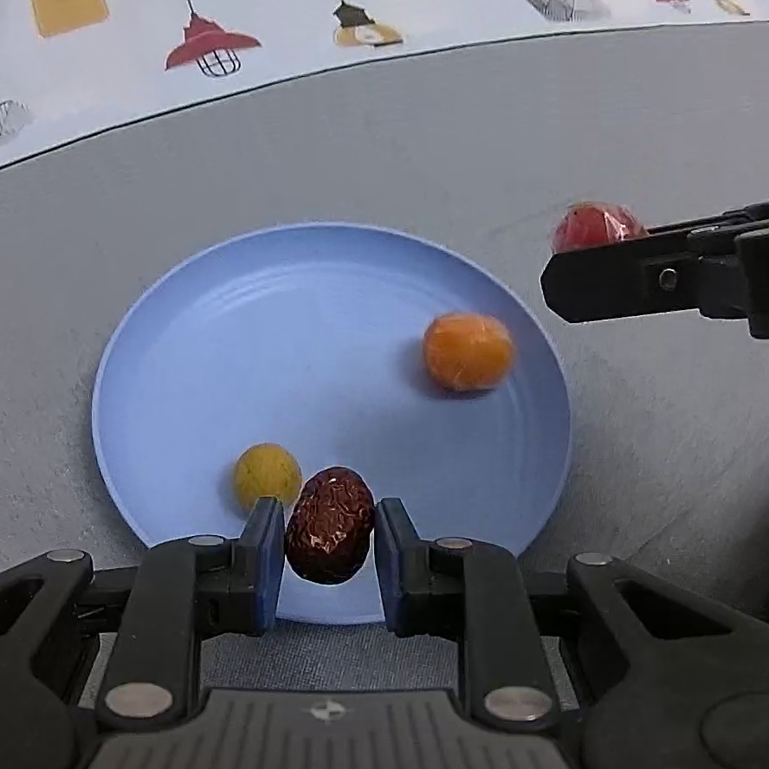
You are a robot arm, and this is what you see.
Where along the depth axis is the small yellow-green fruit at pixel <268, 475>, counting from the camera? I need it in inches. 9.2 inches from the camera.
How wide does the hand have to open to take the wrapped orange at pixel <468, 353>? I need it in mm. Best guess: 41 millimetres.
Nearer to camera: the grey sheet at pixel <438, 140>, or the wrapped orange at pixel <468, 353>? The wrapped orange is closest.
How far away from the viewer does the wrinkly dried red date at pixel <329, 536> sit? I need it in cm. The wrinkly dried red date at pixel <329, 536> sits about 13.6 centimetres away.
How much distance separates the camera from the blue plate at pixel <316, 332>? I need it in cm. Approximately 30.2 centimetres.
